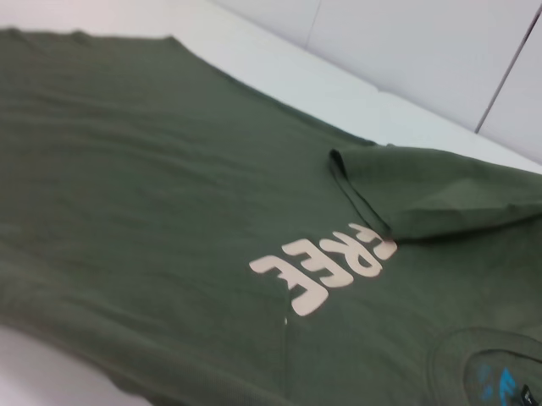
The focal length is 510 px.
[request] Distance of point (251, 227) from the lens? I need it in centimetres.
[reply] 40.6 centimetres.
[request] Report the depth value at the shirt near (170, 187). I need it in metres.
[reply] 0.424 metres.
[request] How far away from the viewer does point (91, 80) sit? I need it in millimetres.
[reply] 572 millimetres.
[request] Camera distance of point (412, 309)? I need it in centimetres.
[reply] 37.7 centimetres.
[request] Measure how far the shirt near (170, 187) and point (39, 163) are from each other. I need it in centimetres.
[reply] 10.0 centimetres.
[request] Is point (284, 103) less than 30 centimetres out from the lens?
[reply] No.
